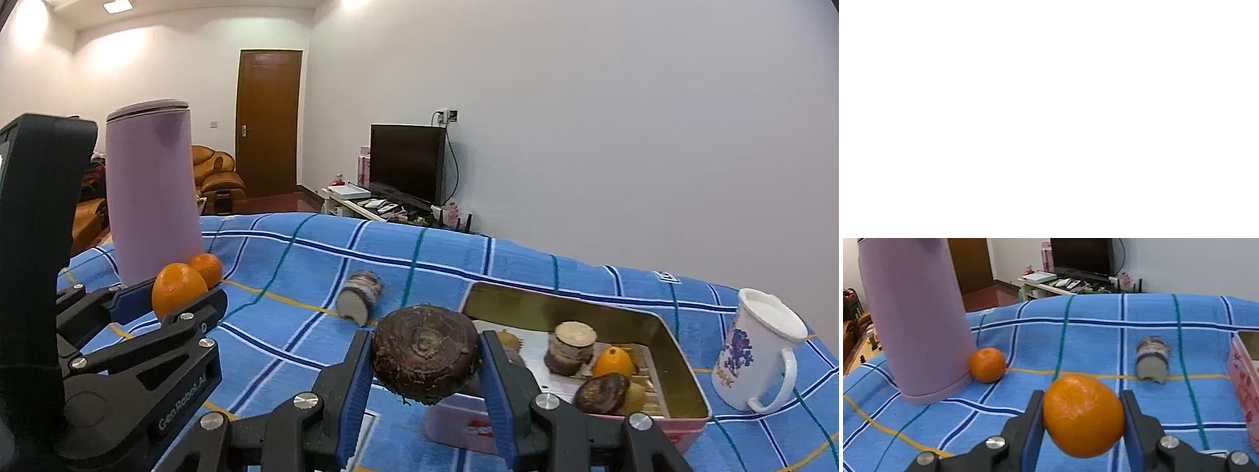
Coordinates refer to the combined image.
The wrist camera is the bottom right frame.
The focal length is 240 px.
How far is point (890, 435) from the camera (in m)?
0.191
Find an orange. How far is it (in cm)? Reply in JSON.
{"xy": [1083, 415], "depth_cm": 9.2}
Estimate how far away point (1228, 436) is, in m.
0.173
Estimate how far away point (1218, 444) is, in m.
0.167
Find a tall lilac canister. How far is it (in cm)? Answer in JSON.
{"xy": [913, 311], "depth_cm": 21.7}
